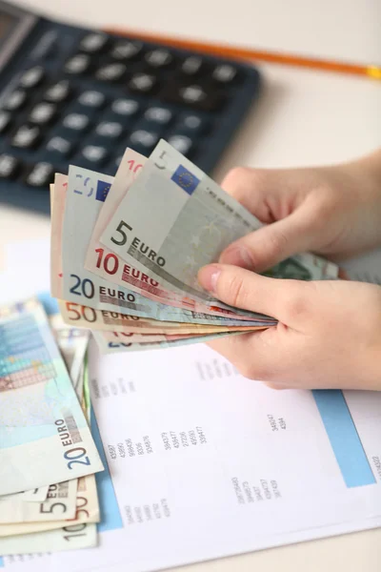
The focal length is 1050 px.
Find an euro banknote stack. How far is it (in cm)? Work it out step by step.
Position in the image: (150, 252)
Opposite edges: (53, 226), (333, 277)
Apparent span = √((333 − 53)² + (277 − 226)²) = 285 px
Actual span ≈ 13.4 cm
Depth = focal length × actual span / apparent span = 1050 × 13.4 / 285 = 49.4 cm
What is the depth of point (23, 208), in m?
0.609
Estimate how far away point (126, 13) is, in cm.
73.6
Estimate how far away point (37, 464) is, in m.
0.484
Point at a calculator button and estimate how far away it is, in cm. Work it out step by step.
Position in the image: (192, 96)
Opposite edges: (162, 91), (222, 101)
Apparent span = √((222 − 162)² + (101 − 91)²) = 61 px
Actual span ≈ 3.7 cm
Depth = focal length × actual span / apparent span = 1050 × 3.7 / 61 = 63.7 cm
